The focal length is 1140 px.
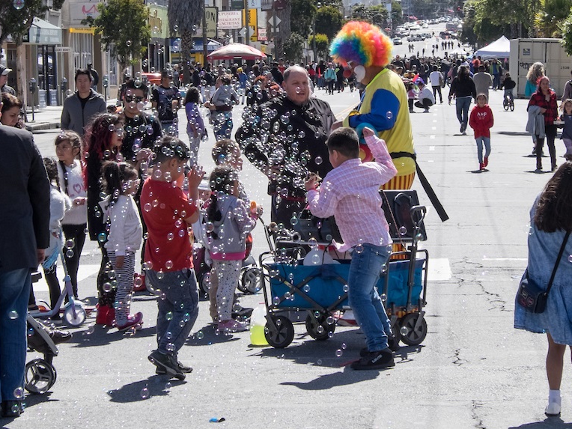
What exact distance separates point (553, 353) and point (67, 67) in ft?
166

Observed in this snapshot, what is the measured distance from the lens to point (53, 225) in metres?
8.16

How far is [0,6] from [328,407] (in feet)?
101

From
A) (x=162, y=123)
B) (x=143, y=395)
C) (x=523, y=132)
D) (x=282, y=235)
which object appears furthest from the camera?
(x=523, y=132)

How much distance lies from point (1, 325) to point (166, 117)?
11.5m

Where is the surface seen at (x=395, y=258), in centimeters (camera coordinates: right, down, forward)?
(74, 30, 761)

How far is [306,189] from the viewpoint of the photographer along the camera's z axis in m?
7.20

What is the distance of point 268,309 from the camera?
7.82 metres

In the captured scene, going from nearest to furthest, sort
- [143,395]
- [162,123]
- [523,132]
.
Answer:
[143,395]
[162,123]
[523,132]

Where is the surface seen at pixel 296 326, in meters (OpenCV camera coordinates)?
(0.08, 0.84, 8.53)

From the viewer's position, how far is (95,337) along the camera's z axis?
8.39 metres

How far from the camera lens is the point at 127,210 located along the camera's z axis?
8.49 m

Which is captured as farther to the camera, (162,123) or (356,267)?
(162,123)

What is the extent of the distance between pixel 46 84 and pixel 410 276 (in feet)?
144

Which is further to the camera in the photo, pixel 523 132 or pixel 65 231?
pixel 523 132

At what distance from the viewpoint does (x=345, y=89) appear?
64300 mm

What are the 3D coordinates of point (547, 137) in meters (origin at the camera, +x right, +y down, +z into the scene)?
(4.61, -1.36, 19.88)

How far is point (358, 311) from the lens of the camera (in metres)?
6.97

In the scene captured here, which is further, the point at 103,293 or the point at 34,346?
the point at 103,293

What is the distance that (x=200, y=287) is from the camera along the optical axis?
9.83 metres

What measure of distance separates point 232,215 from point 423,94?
2787 cm

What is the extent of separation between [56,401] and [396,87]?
3161 millimetres

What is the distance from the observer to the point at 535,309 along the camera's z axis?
18.8 feet
